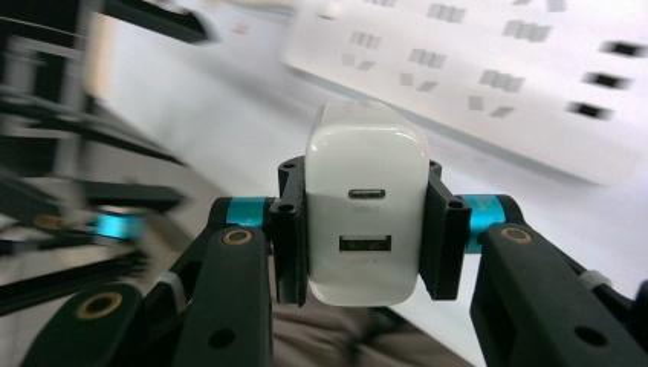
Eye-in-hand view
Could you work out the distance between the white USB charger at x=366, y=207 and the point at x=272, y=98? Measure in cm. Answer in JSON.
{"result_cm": 21.2}
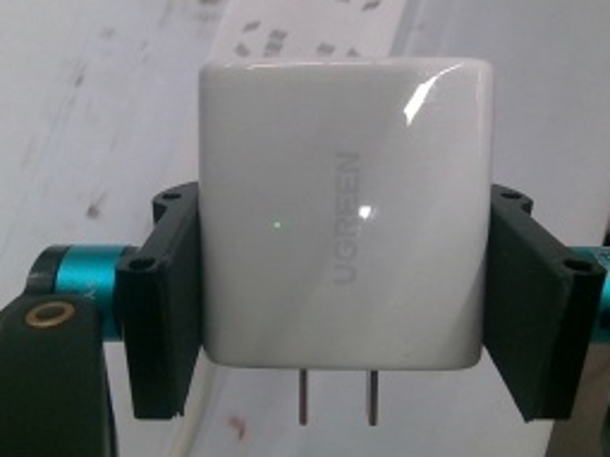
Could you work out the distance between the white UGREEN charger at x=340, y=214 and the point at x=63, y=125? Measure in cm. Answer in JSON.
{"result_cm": 24.2}
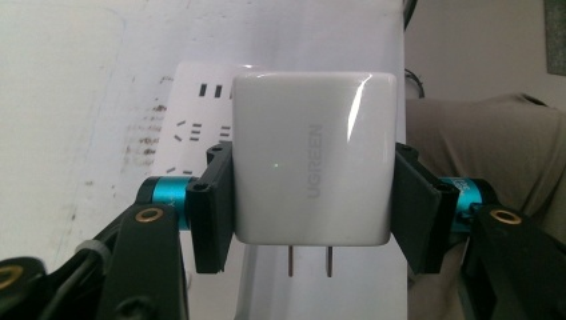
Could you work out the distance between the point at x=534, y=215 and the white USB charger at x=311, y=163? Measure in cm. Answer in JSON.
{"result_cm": 42.9}
